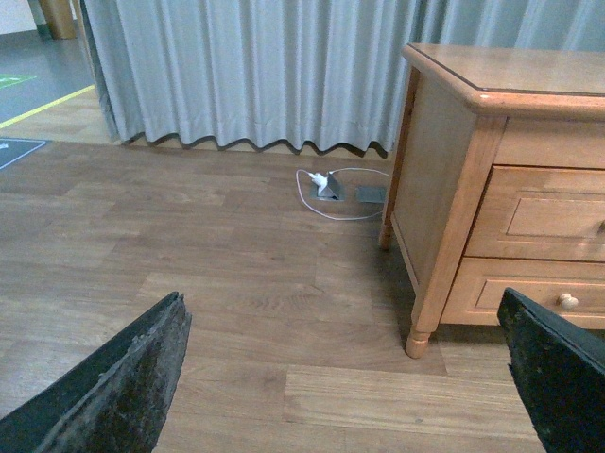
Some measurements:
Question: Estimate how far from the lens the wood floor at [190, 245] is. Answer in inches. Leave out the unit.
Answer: 40.9

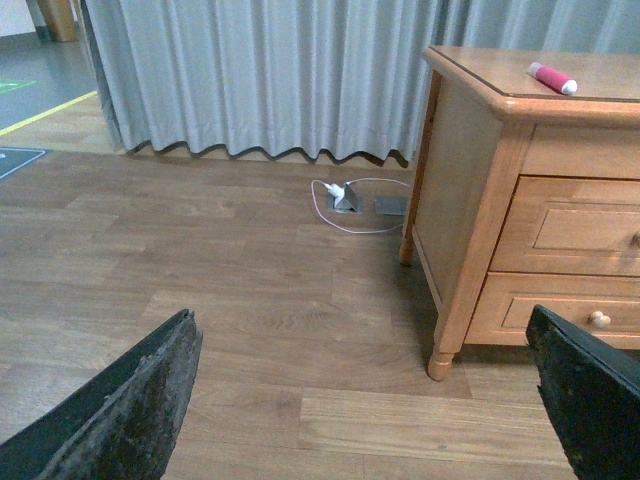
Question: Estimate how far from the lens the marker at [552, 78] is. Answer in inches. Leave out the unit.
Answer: 18.6

